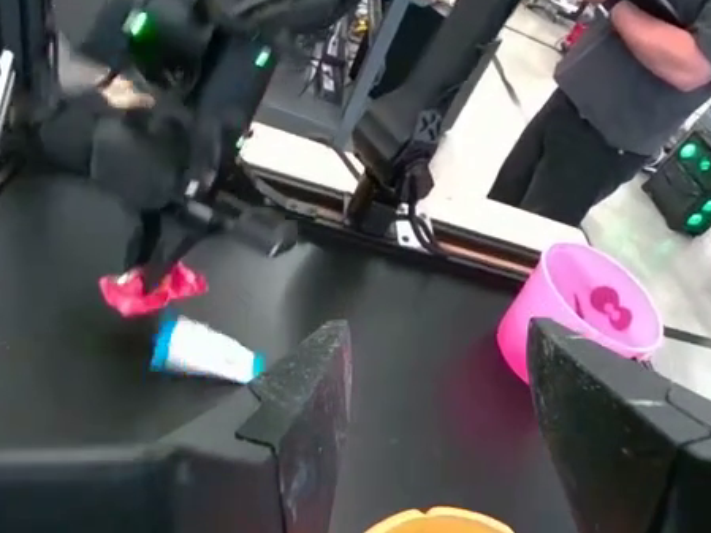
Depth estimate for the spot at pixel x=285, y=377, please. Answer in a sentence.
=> From where the picture was taken, the spot at pixel x=285, y=377 is about 78 millimeters away.
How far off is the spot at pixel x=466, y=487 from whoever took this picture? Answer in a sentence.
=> In camera coordinates, the spot at pixel x=466, y=487 has a depth of 443 millimeters.
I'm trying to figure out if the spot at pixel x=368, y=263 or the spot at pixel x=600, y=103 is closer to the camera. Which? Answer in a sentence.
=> Of the spot at pixel x=600, y=103 and the spot at pixel x=368, y=263, the one nearer the lens is the spot at pixel x=368, y=263.
